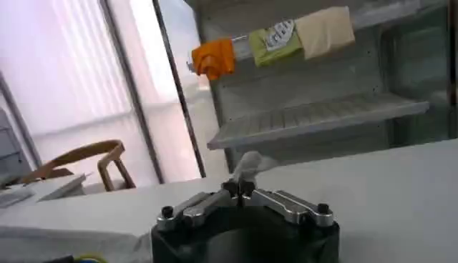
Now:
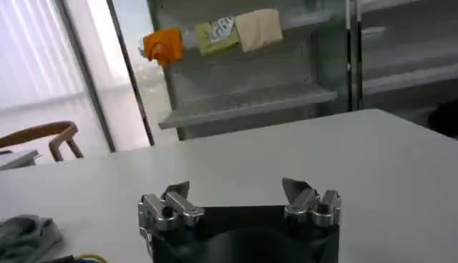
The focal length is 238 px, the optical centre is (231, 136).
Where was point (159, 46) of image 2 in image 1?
[209, 58]
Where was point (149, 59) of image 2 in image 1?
[198, 74]
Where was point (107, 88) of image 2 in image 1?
[153, 106]
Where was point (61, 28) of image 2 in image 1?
[112, 49]
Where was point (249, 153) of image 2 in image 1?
[364, 201]
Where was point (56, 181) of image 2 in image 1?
[97, 226]
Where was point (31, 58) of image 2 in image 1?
[85, 80]
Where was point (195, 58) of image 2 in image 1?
[248, 69]
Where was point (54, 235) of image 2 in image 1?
out of view
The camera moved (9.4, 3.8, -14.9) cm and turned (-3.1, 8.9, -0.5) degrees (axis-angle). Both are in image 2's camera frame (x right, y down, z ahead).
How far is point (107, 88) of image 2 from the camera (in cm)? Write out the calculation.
Match in image 1: (153, 106)
Lens distortion: small
With the camera's turn undone = (153, 106) rotated by (3.1, -8.9, 0.5) degrees = (109, 89)
Parallax in x = 109 − 107 = 2 px, too small to triangulate
Depth ≈ 182.0 cm
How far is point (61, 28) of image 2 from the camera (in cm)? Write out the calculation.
Match in image 1: (112, 49)
Lens distortion: small
With the camera's turn undone = (112, 49) rotated by (3.1, -8.9, 0.5) degrees = (59, 23)
Parallax in y = 23 − 28 = -5 px, too small to triangulate
Depth ≈ 170.9 cm
